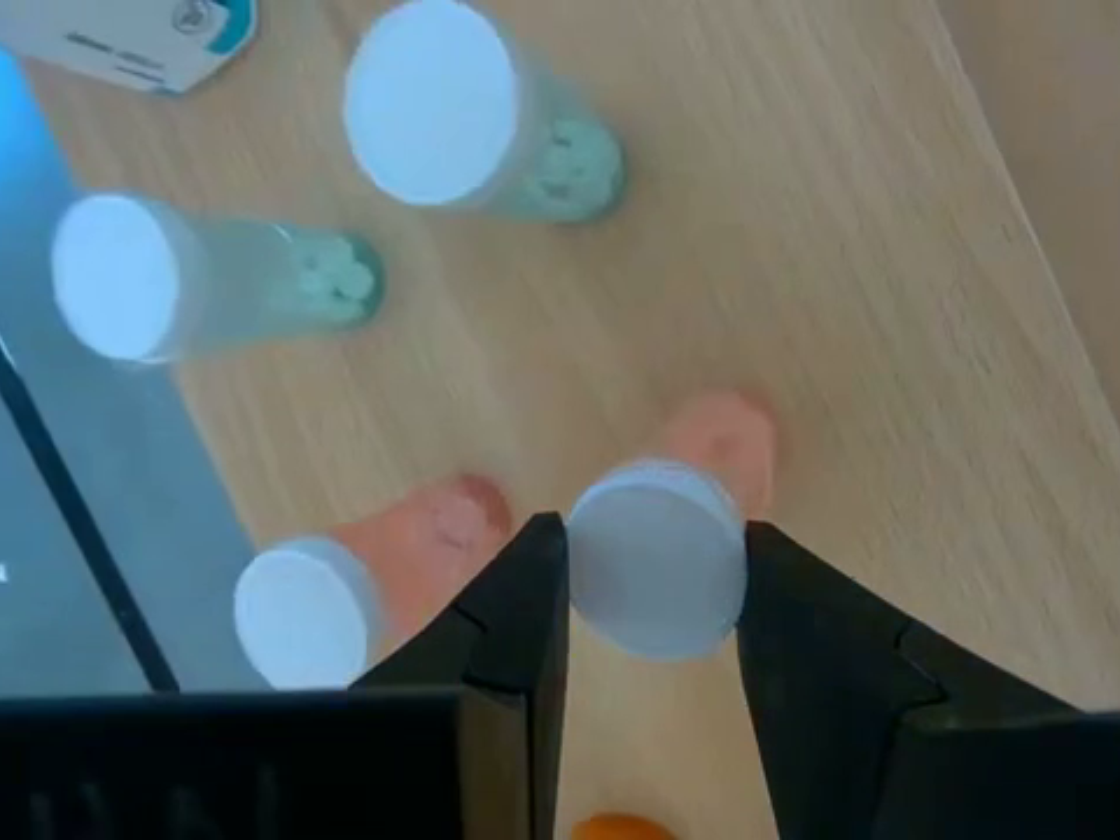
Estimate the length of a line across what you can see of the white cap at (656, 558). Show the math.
Actual size ~ 2.7 cm
Endpoints: (656, 460), (656, 659)
Apparent size = 659 - 460 = 199 px
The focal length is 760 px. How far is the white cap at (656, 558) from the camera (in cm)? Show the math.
Depth = focal length * actual size / apparent size = 760 * 2.7 / 199 = 10.3 cm
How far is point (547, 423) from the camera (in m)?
0.171
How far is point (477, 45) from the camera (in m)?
0.097
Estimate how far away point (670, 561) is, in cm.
9.7
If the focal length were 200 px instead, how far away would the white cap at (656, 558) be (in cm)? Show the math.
Depth = focal length * actual size / apparent size = 200 * 2.7 / 199 = 2.7 cm
